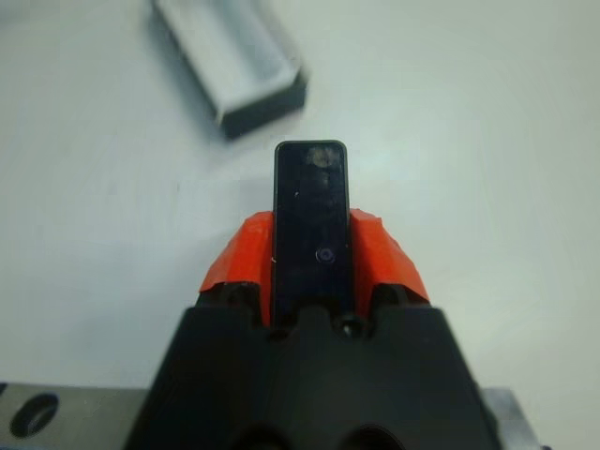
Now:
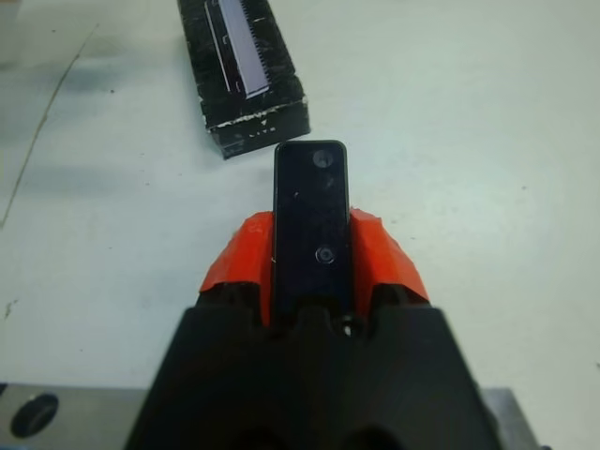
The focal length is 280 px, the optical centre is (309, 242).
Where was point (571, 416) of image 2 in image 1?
[428, 69]
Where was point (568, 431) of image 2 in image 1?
[430, 77]
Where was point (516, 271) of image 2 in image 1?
out of view
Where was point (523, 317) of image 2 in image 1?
[379, 23]
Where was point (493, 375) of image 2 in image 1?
[370, 59]
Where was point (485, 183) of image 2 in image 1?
out of view
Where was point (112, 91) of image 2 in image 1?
out of view
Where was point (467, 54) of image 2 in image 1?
out of view
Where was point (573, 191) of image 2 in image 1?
out of view
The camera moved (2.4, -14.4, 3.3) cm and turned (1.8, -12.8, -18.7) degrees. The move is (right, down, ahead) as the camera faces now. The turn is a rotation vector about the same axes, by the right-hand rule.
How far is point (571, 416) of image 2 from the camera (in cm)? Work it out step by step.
Match in image 1: (428, 69)
Lens distortion: too large to triangulate
Estimated depth ≈ 11.9 cm
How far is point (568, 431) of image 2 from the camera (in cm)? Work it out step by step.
Match in image 1: (430, 77)
Lens distortion: too large to triangulate
Estimated depth ≈ 11.8 cm
